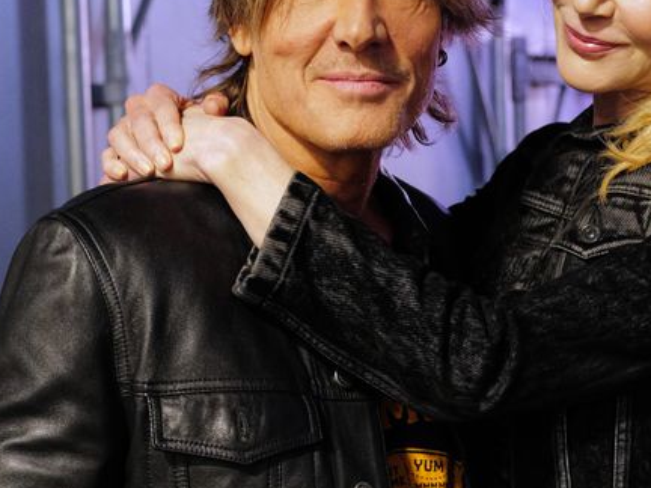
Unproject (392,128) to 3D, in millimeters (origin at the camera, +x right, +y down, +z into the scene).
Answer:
(67, -114, 1465)

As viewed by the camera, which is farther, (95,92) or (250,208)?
(95,92)

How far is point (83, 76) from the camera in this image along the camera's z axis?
18.2ft

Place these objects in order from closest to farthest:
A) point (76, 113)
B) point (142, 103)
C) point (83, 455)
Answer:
point (83, 455)
point (142, 103)
point (76, 113)

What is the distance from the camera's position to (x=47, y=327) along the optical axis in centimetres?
129

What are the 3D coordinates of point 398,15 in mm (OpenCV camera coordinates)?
(72, -226, 1462)

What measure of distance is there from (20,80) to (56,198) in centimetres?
45

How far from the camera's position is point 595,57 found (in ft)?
5.14

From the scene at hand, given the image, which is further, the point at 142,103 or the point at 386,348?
the point at 142,103

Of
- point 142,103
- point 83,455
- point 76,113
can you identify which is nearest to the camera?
point 83,455

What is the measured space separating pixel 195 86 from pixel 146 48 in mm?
4512

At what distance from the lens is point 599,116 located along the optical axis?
5.43 feet

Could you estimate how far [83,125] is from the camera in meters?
5.54

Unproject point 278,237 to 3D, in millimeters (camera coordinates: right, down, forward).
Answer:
(-41, -6, 1302)

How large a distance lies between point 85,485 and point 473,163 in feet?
29.7

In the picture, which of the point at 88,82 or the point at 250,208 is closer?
the point at 250,208

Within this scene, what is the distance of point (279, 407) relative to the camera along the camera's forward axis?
4.31ft

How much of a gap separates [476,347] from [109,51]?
453 cm

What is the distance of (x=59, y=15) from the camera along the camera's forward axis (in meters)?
5.67

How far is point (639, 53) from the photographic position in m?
1.54

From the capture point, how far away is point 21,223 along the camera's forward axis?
18.5 feet

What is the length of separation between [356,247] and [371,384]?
125 millimetres

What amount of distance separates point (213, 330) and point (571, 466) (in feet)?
1.32
